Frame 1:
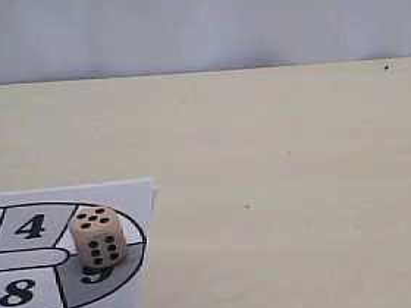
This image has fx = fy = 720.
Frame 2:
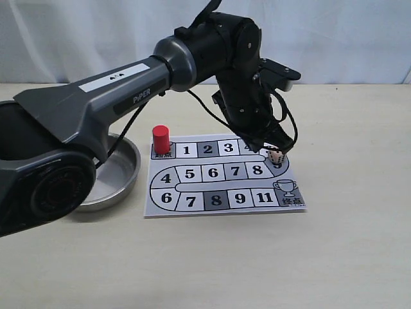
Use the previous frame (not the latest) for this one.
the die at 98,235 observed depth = 43.0 cm
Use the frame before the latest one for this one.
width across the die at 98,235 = 3.0 cm
